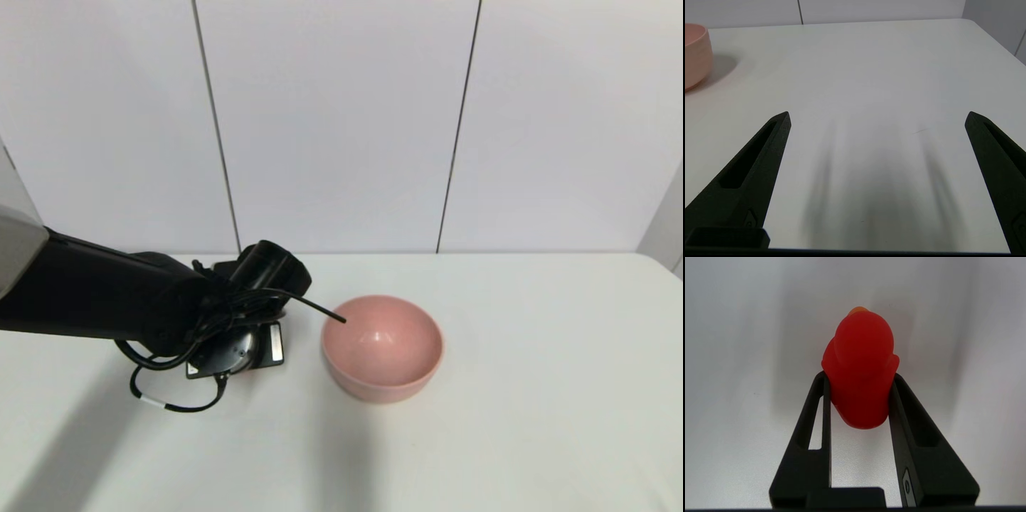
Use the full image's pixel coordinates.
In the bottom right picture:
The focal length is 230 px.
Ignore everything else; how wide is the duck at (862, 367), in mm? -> 35 mm
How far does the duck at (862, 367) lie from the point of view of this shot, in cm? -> 9.5 cm
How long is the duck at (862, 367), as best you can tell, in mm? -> 53 mm
